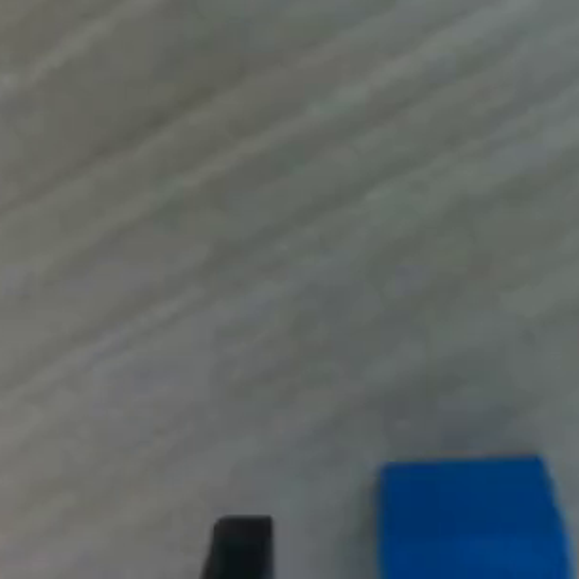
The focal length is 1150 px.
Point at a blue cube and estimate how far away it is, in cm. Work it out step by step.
Position in the image: (473, 528)
Edge pixels: (377, 526), (564, 526)
Apparent size = 564 - 377 = 187 px
Real size ~ 2.5 cm
Distance from the camera = focal length * real size / apparent size = 1150 * 2.5 / 187 = 15.4 cm
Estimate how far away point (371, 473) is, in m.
0.180
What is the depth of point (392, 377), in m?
0.177
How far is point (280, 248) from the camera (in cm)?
17.5
